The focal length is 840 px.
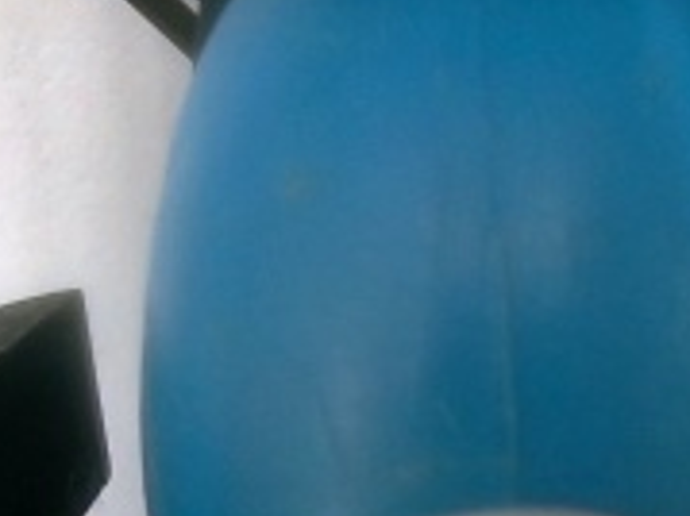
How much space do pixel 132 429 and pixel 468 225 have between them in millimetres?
234

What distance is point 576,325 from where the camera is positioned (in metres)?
0.06

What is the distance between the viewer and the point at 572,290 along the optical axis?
0.06 m

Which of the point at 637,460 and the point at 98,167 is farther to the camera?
the point at 98,167

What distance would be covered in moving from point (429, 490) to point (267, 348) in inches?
0.63

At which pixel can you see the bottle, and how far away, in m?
[487,275], 0.061 m

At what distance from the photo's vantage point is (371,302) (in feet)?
0.20

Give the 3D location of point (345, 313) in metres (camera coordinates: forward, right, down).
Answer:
(0.062, 0.000, 0.004)

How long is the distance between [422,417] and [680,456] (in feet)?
0.06

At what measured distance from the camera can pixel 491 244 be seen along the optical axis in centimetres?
6.1

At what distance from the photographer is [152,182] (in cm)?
25.7

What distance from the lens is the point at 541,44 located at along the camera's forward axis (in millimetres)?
66

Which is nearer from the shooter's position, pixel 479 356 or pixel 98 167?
pixel 479 356

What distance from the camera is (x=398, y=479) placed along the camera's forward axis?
0.195 feet

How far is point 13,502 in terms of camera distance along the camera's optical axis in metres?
0.08

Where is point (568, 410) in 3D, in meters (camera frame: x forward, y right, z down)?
(0.059, 0.016, 0.011)
